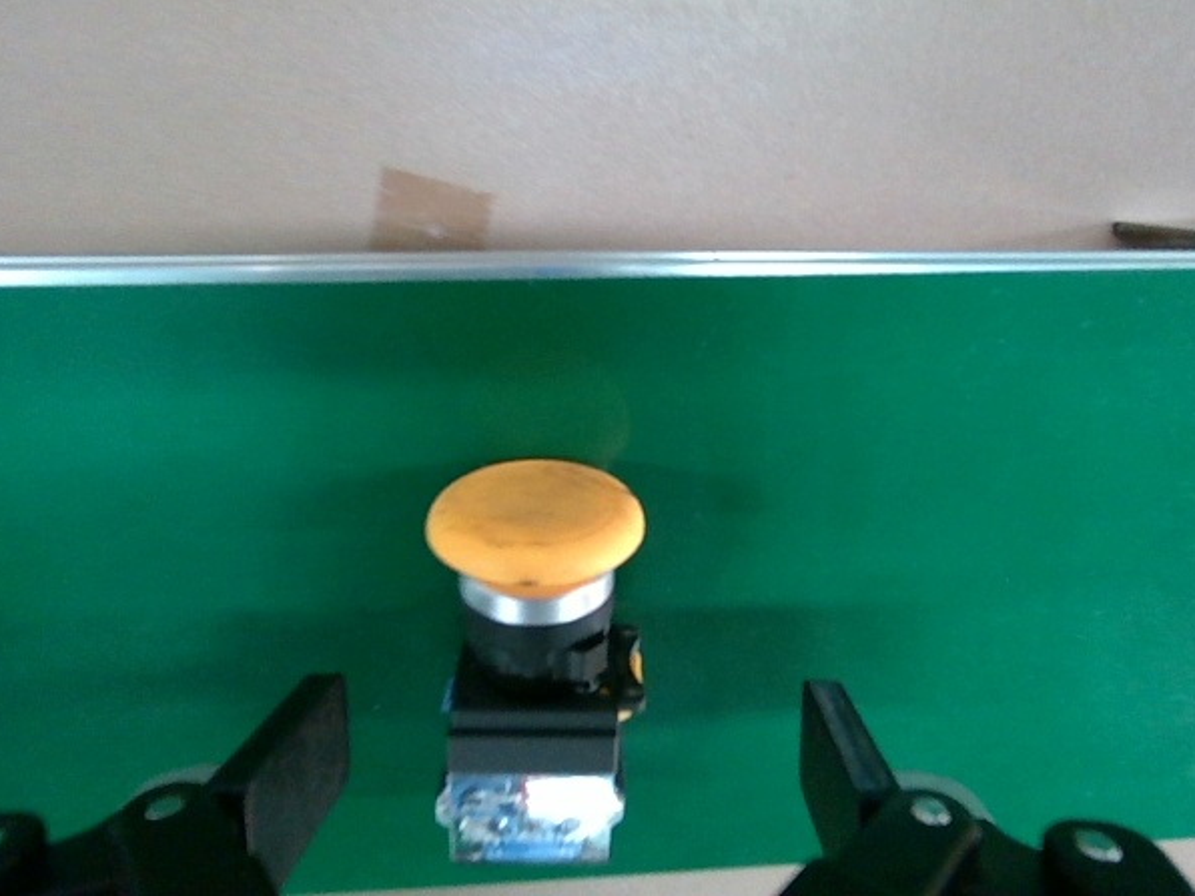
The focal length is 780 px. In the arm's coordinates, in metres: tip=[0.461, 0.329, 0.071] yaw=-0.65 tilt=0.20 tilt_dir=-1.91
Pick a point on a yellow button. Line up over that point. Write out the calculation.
Yellow button: pixel (536, 526)
Going straight down, the gripper lands at: (581, 700)
Error right in the image ≈ -0.007 m
Error up in the image ≈ 0.047 m
Image right, in the arm's axes = (cos(yaw), sin(yaw)) = (cos(-0.65), sin(-0.65)) = (0.796, -0.605)
Image up, in the arm's axes = (-sin(yaw), cos(yaw)) = (0.605, 0.796)
Move = error right × image right + error up × image up = -0.007 × (0.796, -0.605) + 0.047 × (0.605, 0.796) = (0.023, 0.042) m
Target = tip + move = (0.461, 0.329) + (0.023, 0.042) = (0.484, 0.371) m
Length of the move = √(0.023² + 0.042²) = 0.048 m
Lined up before the move (within 0.02 m)? 0.048 ≥ 0.02, so no
